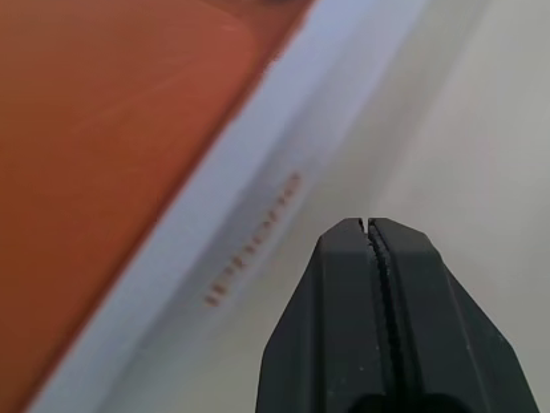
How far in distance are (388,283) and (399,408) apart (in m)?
0.02

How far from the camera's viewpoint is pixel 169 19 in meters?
0.10

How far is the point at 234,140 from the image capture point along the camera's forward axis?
9.9 centimetres

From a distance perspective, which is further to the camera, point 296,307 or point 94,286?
point 94,286

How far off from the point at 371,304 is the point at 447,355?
1.2 centimetres

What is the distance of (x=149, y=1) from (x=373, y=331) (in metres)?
0.08

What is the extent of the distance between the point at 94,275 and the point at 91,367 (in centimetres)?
1.6

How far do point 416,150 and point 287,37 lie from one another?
0.167 feet

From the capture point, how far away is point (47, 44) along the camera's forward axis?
0.11m

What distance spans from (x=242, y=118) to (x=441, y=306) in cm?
5.2

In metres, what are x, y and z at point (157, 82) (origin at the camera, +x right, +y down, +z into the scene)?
(-0.023, -0.024, 0.104)

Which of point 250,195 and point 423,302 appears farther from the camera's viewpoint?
point 250,195

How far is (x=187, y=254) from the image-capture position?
97mm

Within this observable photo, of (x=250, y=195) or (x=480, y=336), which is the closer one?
(x=480, y=336)

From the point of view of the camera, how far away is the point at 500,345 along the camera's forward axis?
64 millimetres

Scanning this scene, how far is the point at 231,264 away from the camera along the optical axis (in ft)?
0.35

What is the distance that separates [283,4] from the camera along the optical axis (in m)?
0.10

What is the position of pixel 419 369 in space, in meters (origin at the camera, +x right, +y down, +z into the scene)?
(0.017, 0.019, 0.059)

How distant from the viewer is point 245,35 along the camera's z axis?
9.9 centimetres

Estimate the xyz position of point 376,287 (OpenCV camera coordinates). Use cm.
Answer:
(1.4, 1.1, 7.4)

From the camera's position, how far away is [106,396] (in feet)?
0.30
